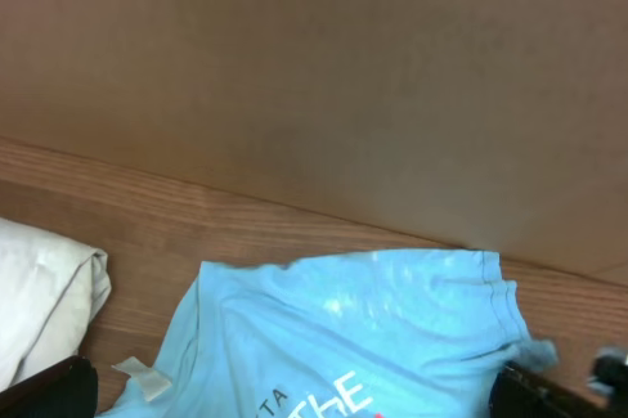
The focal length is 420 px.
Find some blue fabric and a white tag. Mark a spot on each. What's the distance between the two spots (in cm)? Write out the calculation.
Blue fabric: pixel (335, 354), depth ≈ 40.6 cm
White tag: pixel (155, 381), depth ≈ 37.5 cm
Difference in the image plane ≈ 16.5 cm
Depth difference = 40.6 − 37.5 = 3.1 cm
Total distance = √(difference in the image plane² + depth difference²) = √(16.5² + 3.1²) = 16.8 cm
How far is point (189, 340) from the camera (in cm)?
39.2
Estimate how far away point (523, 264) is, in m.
0.47
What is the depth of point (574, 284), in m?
0.47
